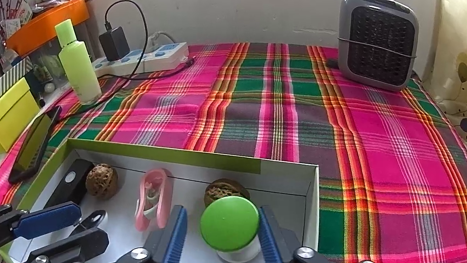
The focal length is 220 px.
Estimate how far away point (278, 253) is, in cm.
7.9
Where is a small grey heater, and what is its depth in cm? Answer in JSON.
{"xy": [377, 28], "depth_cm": 18.4}
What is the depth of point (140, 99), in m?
0.282
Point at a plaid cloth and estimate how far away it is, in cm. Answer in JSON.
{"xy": [403, 201], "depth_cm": 12.9}
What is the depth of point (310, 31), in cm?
40.5
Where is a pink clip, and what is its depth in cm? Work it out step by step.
Pixel: (155, 193)
Endpoints: (139, 198), (171, 203)
Apparent span = √((171 - 139)² + (203 - 198)²) = 32 px
Actual span ≈ 2.4 cm
Depth = focal length × actual span / apparent span = 220 × 2.4 / 32 = 16.5 cm
